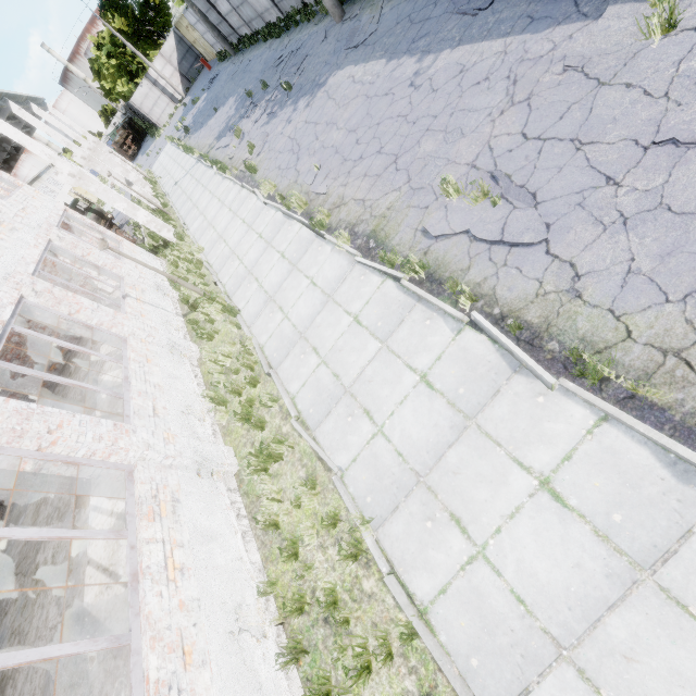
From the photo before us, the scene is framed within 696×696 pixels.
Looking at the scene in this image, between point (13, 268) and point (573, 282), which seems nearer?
point (573, 282)

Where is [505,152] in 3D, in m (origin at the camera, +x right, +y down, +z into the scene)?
(2.61, -3.24, 5.77)

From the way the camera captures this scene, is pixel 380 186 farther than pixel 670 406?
Yes

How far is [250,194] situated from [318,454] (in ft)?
35.2

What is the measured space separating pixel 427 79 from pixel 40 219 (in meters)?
12.6

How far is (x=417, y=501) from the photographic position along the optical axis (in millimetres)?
4453

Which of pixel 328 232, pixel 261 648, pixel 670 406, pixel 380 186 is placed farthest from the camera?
pixel 328 232

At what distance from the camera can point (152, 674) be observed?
3.61m

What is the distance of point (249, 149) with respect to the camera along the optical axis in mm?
14797

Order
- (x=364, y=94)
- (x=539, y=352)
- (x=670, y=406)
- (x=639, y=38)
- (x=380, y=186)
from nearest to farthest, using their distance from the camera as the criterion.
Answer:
(x=670, y=406), (x=539, y=352), (x=639, y=38), (x=380, y=186), (x=364, y=94)

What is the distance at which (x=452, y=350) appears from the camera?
496 centimetres

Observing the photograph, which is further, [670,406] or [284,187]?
[284,187]

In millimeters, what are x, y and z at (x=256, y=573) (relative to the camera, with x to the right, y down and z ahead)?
(-1441, 3539, 5457)

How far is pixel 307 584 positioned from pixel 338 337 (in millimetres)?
3978

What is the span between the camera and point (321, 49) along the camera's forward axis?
14.1 m

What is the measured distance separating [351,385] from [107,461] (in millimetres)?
4089

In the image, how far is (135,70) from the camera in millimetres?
36250

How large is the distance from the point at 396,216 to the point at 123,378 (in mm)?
6737

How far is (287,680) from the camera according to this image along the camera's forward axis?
4434 mm

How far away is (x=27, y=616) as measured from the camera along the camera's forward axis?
26.1 ft

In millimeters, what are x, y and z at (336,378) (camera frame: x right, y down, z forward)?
(-205, 557, 6250)

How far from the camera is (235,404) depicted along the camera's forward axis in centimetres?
805

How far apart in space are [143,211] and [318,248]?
12206 millimetres
